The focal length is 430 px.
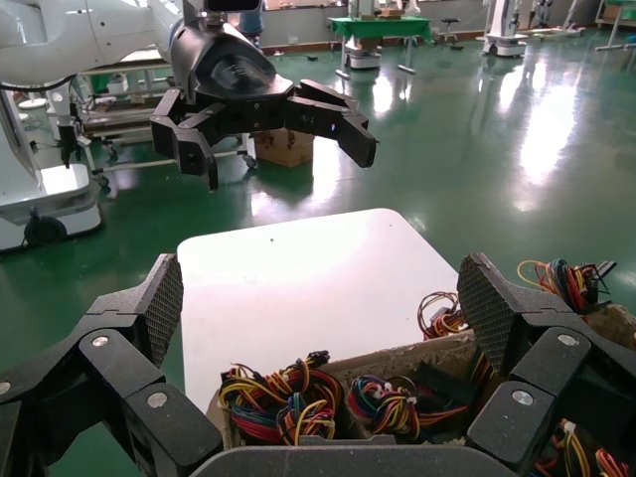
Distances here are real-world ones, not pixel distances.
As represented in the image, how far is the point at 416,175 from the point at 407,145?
539 millimetres

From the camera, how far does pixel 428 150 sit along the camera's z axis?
10.824ft

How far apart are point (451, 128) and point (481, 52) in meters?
3.425

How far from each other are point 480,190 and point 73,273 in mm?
2366

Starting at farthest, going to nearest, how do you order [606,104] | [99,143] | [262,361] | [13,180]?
1. [606,104]
2. [99,143]
3. [13,180]
4. [262,361]

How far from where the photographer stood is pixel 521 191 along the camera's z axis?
2778 mm

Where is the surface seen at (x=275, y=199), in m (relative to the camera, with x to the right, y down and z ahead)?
(-0.263, -0.240, 2.648)

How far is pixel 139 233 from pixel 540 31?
713.9 cm

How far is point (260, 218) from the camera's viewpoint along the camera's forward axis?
2464 mm

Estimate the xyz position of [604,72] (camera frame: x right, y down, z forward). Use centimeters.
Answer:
(337.2, -196.5, 532.7)

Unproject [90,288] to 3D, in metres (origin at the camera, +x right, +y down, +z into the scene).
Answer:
(-1.045, 0.231, 1.917)

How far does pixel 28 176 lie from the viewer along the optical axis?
1977 mm

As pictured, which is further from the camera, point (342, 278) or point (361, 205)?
point (361, 205)

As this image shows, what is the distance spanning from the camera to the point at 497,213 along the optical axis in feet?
8.335

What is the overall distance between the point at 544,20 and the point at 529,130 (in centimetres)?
459.0

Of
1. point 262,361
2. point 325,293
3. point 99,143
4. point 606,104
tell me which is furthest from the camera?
point 606,104

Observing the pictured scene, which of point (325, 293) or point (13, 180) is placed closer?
point (325, 293)

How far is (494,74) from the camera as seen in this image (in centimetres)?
525.5

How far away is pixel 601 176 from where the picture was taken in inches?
116.89

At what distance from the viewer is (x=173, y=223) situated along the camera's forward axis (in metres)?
2.403

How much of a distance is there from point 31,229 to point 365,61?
4650 millimetres

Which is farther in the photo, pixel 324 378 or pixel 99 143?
pixel 99 143

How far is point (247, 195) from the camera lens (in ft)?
8.833
